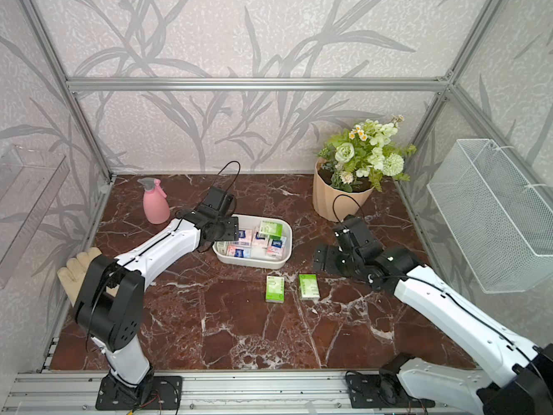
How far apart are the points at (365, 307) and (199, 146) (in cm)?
78.7
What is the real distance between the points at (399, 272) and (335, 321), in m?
0.401
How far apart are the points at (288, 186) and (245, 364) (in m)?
0.643
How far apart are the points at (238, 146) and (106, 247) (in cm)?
59.0
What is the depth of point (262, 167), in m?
1.255
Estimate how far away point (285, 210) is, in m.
1.119
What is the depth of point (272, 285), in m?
0.902
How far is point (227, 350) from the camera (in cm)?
81.6
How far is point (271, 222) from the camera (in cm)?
100.8
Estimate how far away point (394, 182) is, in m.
1.218
